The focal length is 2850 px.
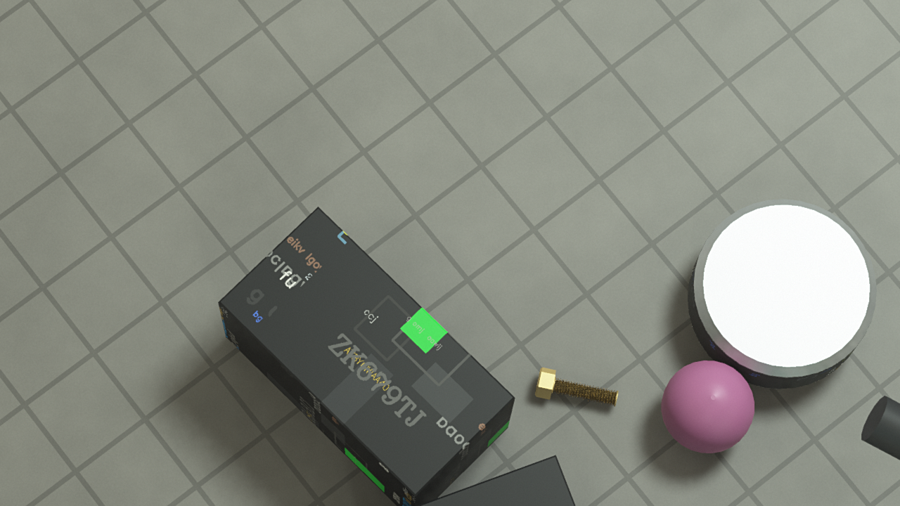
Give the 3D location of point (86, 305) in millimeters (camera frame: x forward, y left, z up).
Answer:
(1342, 171, -25)

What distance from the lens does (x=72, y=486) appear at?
4.331 ft

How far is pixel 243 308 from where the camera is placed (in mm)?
1270

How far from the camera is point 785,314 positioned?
131.3 centimetres

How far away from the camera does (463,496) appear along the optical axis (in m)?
1.252

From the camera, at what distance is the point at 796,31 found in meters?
1.385

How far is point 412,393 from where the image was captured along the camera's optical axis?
126.2 cm

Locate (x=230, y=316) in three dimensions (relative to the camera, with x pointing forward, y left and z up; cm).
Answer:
(127.3, 9.8, -2.8)

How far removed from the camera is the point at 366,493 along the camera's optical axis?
1.323m

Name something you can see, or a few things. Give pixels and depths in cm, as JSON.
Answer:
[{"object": "ball", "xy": [707, 407], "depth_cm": 129.4}, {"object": "box", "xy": [365, 362], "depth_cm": 126.5}]

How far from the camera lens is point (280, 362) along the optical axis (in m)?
1.264

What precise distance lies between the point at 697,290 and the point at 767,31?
147 mm

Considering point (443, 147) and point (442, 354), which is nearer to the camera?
point (442, 354)

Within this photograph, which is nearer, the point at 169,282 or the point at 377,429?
the point at 377,429

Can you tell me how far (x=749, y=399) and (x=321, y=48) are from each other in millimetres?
269

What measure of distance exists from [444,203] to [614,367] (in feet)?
0.370

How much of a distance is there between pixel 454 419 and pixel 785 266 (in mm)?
177
